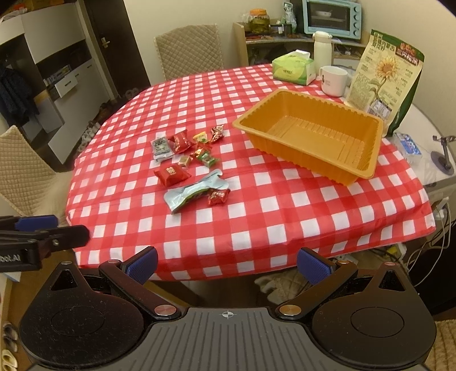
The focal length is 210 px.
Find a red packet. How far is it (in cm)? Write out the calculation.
Pixel: (170, 174)
Edges: (168, 166), (176, 183)
Span in the image = sqrt((176 - 168)**2 + (183 - 166)**2) = 19 px
Physical span ~ 3.8 cm
Distance = focal length * physical span / span in the image = 210 * 3.8 / 19 = 42.0 cm
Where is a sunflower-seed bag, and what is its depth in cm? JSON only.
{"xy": [384, 80], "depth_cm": 36.9}
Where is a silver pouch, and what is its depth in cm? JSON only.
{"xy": [195, 191], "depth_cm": 36.8}
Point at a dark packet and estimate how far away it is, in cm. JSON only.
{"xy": [160, 147], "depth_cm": 47.8}
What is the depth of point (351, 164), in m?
0.381
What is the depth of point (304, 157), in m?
0.363
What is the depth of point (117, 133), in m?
0.619
